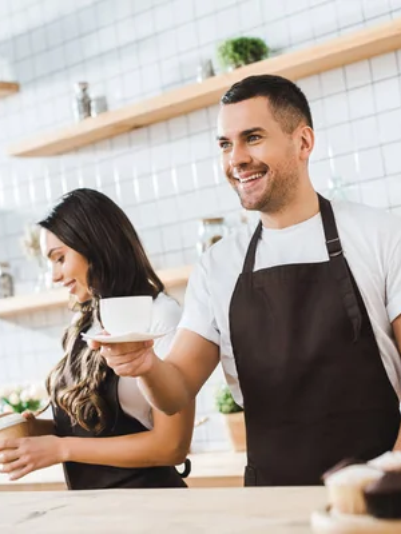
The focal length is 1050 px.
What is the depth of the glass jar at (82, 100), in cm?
459.4
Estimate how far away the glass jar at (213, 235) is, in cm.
417.2
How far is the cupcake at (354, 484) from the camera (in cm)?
124.8
